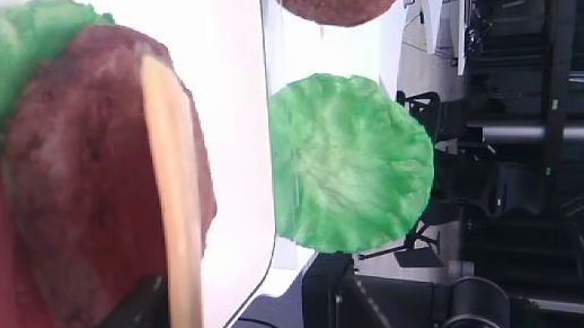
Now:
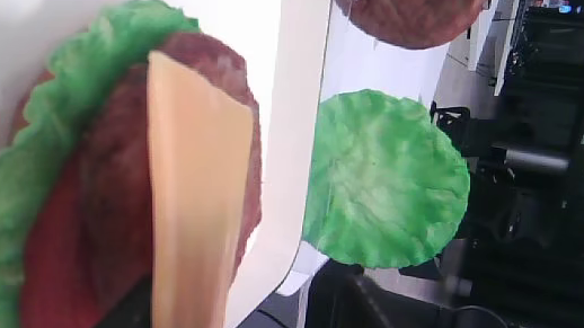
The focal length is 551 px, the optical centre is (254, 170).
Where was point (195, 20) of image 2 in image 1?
[108, 15]
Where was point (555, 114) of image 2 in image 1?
[521, 84]
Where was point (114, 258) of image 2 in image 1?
[52, 260]
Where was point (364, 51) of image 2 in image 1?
[311, 40]
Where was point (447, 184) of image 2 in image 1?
[410, 153]
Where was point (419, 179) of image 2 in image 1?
[383, 154]
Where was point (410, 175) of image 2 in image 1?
[373, 151]
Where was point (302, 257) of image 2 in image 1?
[282, 253]
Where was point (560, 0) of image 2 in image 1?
out of view
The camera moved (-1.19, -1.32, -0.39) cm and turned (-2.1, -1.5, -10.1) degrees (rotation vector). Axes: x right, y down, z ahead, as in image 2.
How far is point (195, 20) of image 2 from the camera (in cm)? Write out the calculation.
In image 1: (108, 15)
Lens distortion: small
Corrected for the turn = (108, 15) rotated by (2.1, 1.5, 10.1) degrees = (153, -28)
Shift in y = -28 - 20 = -48 px
Pixels from centre = -28 - 170 = -198 px
Depth = (focal length · move down - pixels from centre · move ahead) / shift = (551 · (-1.32) - (-198) · (-0.39)) / (-48) = (-727.32 - 77.22) / (-48) = -804.54 / (-48) = 16.8 cm
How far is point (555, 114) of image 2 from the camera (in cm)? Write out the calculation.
In image 1: (521, 84)
Lens distortion: small
Corrected for the turn = (521, 84) rotated by (2.1, 1.5, 10.1) degrees = (553, 112)
Shift in x = 553 - 555 = -2 px, too small to triangulate
Depth by eye ≈ 551.5 cm
